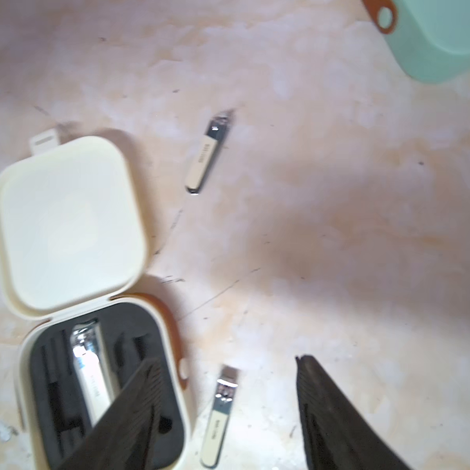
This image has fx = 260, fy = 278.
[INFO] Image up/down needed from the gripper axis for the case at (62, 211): up
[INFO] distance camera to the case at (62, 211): 20.1 cm
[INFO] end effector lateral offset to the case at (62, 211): left by 12.4 cm
